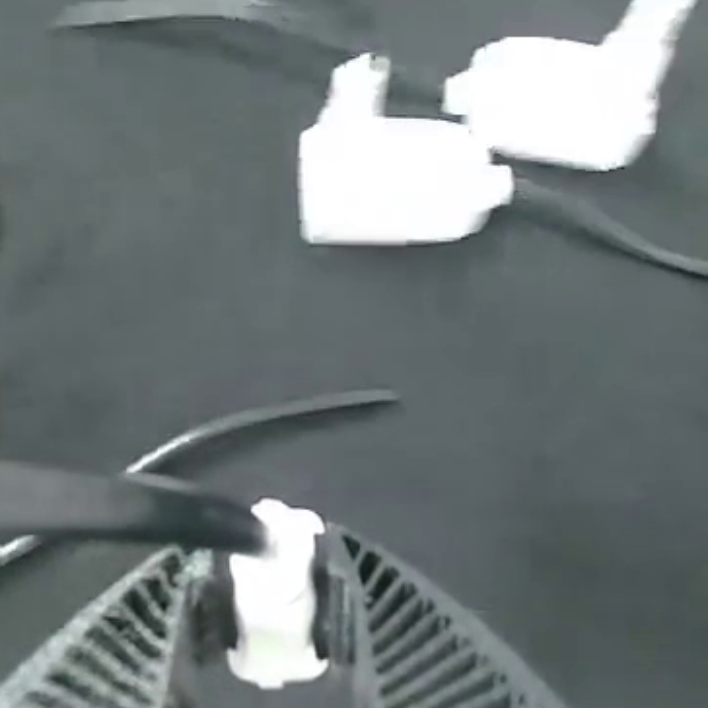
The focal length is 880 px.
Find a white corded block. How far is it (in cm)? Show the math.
Pixel: (563, 102)
Edges: (565, 40), (612, 168)
Apparent size = √((612 − 565)² + (168 − 40)²) = 136 px
Physical size ≈ 3.9 cm
Depth = focal length × physical size ÷ apparent size = 880 × 3.9 ÷ 136 = 25.2 cm
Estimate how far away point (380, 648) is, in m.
0.107
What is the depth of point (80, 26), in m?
0.270
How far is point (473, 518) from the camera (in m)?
0.238
